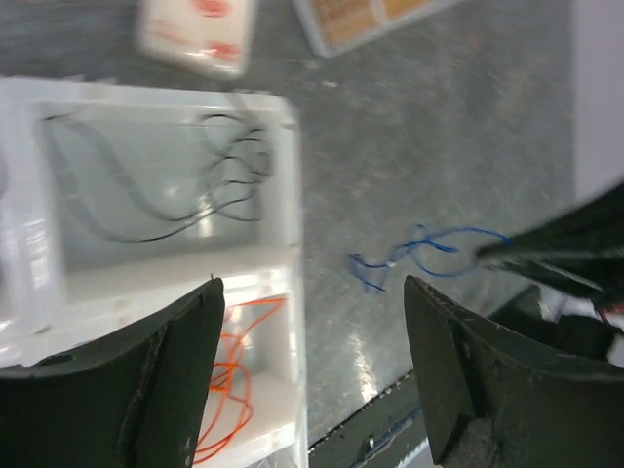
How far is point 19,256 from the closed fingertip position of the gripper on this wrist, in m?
0.142

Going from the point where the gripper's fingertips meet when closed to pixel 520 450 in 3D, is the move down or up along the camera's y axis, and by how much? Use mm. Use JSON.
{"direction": "down", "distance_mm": 19}

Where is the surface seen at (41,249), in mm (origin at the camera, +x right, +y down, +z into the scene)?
(-134, 7, 183)

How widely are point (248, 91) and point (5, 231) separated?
0.199m

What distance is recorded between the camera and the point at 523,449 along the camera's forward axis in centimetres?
6.6

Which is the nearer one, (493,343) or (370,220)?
(493,343)

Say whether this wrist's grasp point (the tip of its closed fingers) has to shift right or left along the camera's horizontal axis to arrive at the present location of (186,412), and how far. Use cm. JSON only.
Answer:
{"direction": "left", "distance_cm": 3.4}

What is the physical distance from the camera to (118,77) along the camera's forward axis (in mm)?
259

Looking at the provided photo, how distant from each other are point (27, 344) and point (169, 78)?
7.64 inches

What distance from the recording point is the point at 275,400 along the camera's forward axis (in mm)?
307

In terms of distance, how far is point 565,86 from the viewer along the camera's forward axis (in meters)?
0.605

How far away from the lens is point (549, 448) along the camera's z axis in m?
0.060

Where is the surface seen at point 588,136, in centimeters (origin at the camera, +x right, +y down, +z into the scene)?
(46.1, -16.7, 64.5)

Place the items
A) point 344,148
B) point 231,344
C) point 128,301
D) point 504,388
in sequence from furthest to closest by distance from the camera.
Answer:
point 344,148
point 231,344
point 128,301
point 504,388

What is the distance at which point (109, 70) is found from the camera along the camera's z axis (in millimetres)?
255

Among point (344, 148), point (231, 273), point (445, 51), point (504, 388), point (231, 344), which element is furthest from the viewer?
point (445, 51)

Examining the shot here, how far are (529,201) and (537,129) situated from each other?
0.359 ft

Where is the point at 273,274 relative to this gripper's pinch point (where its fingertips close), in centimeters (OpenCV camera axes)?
(-2.8, 0.7, 10.9)

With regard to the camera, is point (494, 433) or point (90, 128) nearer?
point (494, 433)

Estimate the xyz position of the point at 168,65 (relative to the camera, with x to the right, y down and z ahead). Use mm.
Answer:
(-109, -123, 275)

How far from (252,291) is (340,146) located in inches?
7.24

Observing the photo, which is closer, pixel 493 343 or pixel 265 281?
pixel 493 343

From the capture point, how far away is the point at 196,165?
29.1 centimetres

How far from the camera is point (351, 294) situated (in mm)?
408

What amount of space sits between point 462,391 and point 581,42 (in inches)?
29.32

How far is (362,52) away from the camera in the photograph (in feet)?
1.215

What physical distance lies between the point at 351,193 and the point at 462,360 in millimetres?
308
